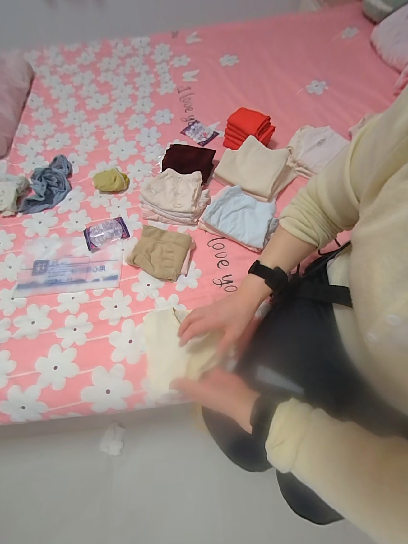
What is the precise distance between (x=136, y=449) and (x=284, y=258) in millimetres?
944

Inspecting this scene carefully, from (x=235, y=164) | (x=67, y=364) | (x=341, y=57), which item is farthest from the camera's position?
(x=341, y=57)

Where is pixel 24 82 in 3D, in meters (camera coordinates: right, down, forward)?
(-0.648, -0.684, 0.742)

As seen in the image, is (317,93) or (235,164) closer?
(235,164)

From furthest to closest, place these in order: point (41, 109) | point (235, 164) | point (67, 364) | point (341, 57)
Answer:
point (341, 57) > point (41, 109) > point (235, 164) > point (67, 364)

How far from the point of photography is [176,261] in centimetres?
51.7

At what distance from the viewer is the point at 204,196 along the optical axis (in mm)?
571

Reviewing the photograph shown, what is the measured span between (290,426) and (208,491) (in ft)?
2.746

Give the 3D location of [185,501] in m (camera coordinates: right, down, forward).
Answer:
(-0.069, 0.860, 0.771)

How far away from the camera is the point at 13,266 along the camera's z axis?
0.535 m

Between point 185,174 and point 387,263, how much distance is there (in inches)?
20.85

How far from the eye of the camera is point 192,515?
757mm

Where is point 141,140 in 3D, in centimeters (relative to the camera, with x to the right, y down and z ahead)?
(-20.8, -44.1, 68.8)

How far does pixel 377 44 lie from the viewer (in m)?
0.729

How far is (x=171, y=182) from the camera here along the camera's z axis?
587 millimetres

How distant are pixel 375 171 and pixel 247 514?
117.7 centimetres

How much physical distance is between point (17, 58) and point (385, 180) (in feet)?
4.097

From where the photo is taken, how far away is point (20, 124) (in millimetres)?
694

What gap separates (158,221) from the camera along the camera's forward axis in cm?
58.4

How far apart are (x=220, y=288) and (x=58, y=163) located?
625 millimetres

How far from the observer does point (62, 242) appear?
1.838 feet

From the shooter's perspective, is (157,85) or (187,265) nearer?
(187,265)
